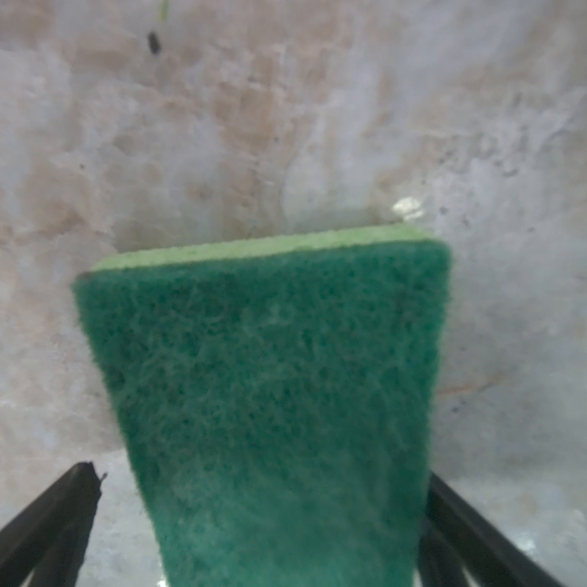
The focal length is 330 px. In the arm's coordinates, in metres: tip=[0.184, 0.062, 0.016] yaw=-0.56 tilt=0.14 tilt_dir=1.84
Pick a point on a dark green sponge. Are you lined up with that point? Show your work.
Dark green sponge: pixel (304, 502)
Going straight down, the gripper lands at: (244, 481)
Error right in the picture ≈ 0.016 m
Error up in the picture ≈ 0.011 m (measured parallel to the ground, though from here the point appears below the landing spot)
Picture right, in the arm's axes = (cos(yaw), sin(yaw)) = (cos(-0.56), sin(-0.56)) = (0.847, -0.531)
Picture up, in the arm's axes = (-sin(yaw), cos(yaw)) = (0.531, 0.847)
Move = error right · picture right + error up · picture up = 0.016 · (0.847, -0.531) + 0.011 · (0.531, 0.847) = (0.019, 0.001) m
Target = tip + move = (0.184, 0.062) + (0.019, 0.001) = (0.203, 0.063) m
Length of the move = √(0.019² + 0.001²) = 0.019 m
Lined up (within 0.02 m)? 0.019 < 0.02, so yes
